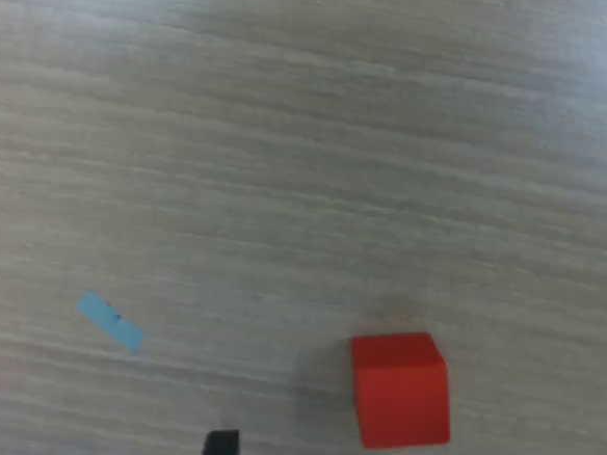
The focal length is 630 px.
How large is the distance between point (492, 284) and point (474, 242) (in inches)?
0.58

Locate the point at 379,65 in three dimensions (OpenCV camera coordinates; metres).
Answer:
(0.023, -0.048, 0.188)

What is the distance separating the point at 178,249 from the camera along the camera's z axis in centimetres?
19.8

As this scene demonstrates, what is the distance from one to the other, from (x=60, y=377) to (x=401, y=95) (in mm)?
140

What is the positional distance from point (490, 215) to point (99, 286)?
0.124 metres

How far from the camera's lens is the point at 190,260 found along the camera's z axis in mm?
199

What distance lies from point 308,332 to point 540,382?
0.077 meters

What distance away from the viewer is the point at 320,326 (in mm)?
204

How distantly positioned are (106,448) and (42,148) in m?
0.100

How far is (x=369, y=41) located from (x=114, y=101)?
0.254 ft

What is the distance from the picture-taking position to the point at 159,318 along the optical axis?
7.98 inches

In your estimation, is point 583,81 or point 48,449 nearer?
point 583,81

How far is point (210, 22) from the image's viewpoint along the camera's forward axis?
0.185 m

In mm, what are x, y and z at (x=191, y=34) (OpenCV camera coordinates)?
(-33, -56, 185)

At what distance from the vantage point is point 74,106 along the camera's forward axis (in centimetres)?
18.9

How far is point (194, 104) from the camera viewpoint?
190 millimetres

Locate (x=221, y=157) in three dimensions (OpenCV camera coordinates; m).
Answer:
(-0.025, -0.021, 0.193)

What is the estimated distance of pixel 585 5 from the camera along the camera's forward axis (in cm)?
18.6

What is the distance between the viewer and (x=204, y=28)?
185 millimetres

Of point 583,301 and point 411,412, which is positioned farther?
point 583,301
